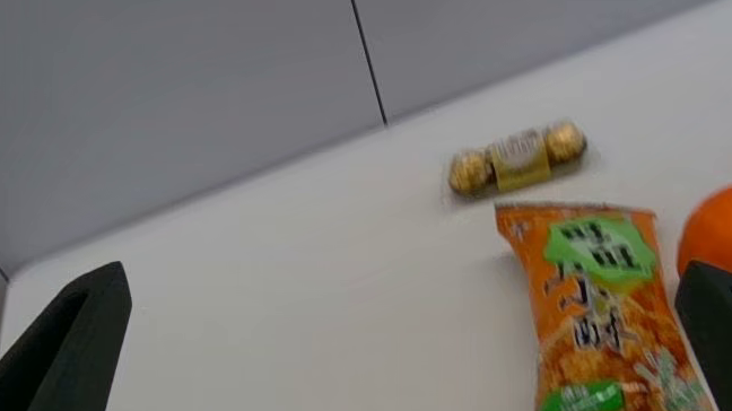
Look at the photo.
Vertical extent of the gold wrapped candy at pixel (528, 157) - 3.2 centimeters.
